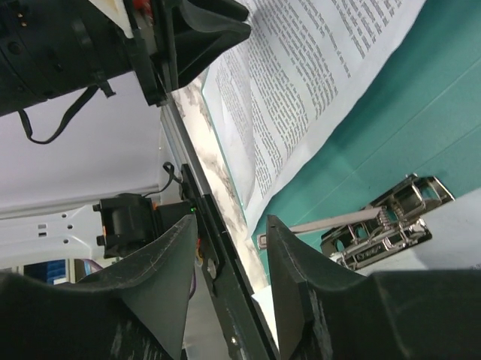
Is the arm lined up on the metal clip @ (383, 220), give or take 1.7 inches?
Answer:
No.
